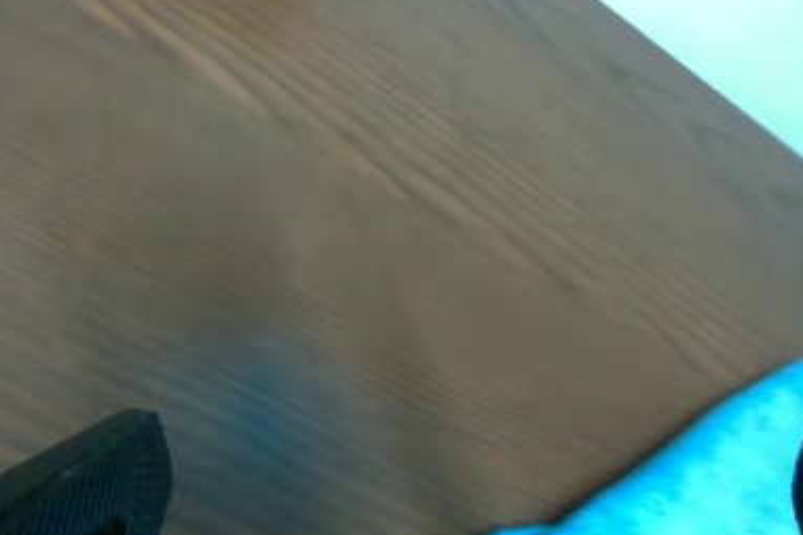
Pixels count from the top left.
| the cloth @ column 689, row 521 offset from fingertips | 9.2 centimetres to the right, 17.8 centimetres down and 13.2 centimetres forward |
